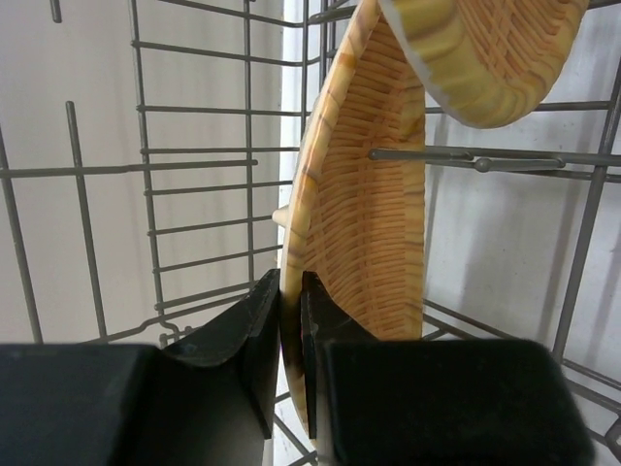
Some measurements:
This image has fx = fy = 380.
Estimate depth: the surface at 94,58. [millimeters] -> 312
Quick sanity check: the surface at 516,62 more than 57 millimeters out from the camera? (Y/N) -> Y
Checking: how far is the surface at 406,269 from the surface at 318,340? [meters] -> 0.131
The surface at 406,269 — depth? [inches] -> 7.9
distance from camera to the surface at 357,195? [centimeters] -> 17.0
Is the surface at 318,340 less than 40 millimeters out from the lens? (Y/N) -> N
